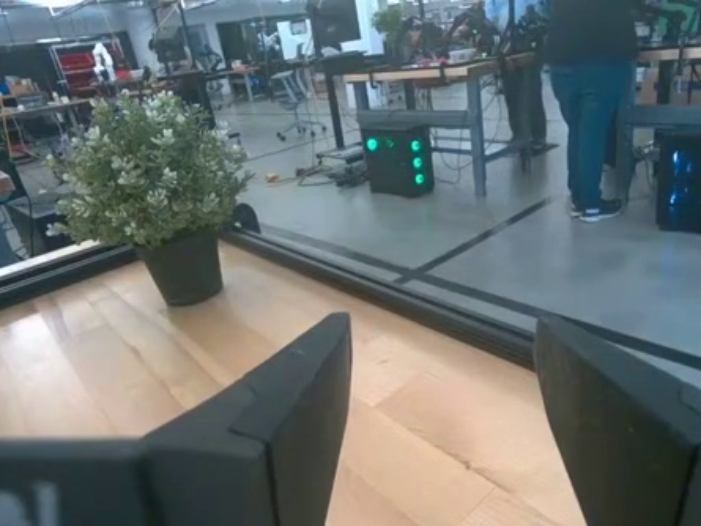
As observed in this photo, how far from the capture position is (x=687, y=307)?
1.774 metres

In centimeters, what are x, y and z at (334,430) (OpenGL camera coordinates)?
(-0.3, -3.1, -9.6)

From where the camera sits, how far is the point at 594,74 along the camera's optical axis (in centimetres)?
245.7

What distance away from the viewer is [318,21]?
338.4cm

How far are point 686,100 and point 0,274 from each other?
3.054m

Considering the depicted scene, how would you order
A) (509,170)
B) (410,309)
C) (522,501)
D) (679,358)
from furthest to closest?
(509,170) → (679,358) → (410,309) → (522,501)

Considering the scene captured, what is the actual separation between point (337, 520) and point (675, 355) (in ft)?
5.441

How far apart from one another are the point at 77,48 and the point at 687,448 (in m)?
4.960

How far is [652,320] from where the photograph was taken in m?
1.746

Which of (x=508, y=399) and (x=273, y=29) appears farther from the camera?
(x=273, y=29)

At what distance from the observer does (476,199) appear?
3252 millimetres

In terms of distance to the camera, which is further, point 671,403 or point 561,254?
point 561,254

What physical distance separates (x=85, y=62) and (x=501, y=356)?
472.0 cm

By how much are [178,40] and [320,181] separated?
1.605 metres

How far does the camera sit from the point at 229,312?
0.538 meters

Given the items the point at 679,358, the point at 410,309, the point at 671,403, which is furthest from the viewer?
the point at 679,358

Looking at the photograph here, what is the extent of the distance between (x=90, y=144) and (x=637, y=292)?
201.7 cm

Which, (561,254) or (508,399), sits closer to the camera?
(508,399)

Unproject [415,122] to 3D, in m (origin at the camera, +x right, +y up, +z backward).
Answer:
(0.422, 0.913, -3.288)

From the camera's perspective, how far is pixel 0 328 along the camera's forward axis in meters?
0.607

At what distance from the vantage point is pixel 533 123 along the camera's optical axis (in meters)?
3.401

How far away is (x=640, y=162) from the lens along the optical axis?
2.953 m

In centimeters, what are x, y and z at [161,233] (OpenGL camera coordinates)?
(-17.3, 2.7, -48.7)
